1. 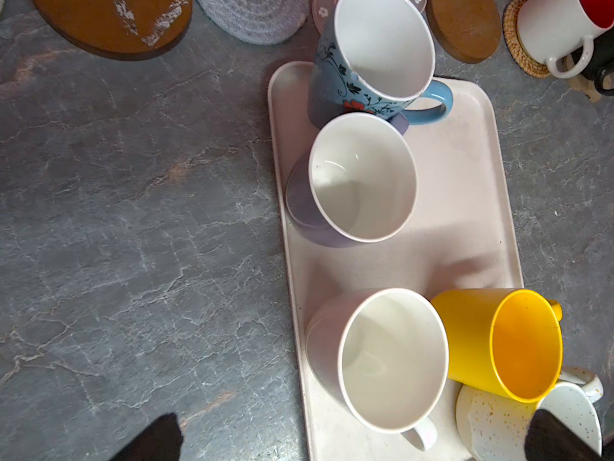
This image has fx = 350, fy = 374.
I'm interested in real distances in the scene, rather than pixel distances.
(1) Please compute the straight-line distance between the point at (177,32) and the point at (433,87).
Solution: roughly 208 millimeters
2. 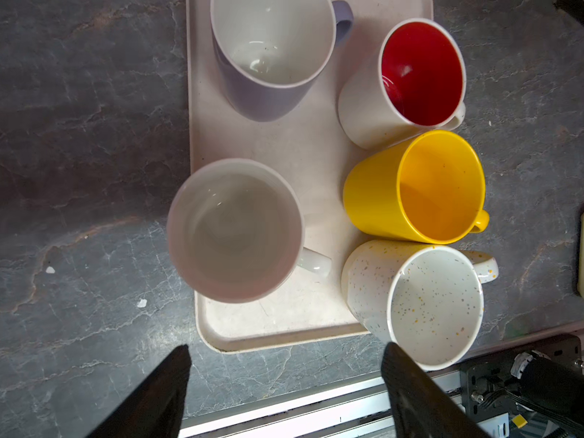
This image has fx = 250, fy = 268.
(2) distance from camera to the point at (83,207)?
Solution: roughly 215 millimeters
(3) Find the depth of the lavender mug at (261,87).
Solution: roughly 168 millimeters
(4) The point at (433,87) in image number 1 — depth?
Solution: roughly 265 millimeters
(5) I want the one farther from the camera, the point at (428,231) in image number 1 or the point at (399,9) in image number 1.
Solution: the point at (428,231) in image number 1
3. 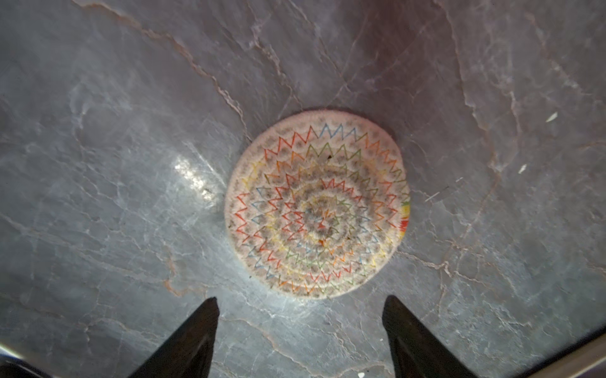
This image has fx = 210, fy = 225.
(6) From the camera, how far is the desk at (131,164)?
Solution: roughly 107 millimeters
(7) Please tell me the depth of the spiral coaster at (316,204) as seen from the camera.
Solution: roughly 118 millimeters
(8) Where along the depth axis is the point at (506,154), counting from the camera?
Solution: roughly 125 millimeters
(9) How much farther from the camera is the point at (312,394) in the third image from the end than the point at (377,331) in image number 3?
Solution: 138 millimeters
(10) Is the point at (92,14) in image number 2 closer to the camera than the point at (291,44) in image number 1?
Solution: yes
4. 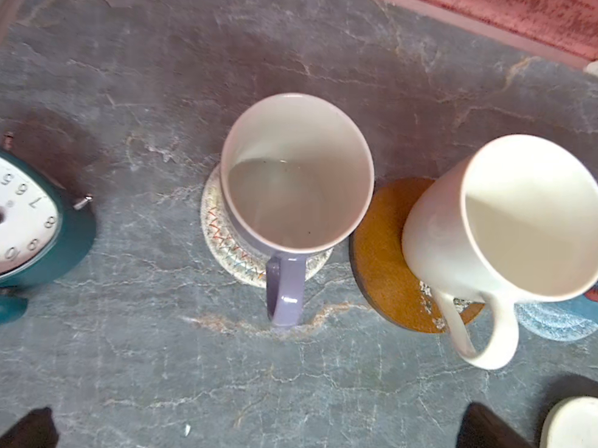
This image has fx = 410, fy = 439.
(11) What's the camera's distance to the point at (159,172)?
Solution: roughly 304 millimeters
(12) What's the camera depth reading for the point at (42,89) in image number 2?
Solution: roughly 206 millimeters
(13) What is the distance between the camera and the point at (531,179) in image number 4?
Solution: roughly 251 millimeters
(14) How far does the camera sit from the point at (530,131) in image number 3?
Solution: roughly 122 millimeters
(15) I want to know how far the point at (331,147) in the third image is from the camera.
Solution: roughly 110 millimeters
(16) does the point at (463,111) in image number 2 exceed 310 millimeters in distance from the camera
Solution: no
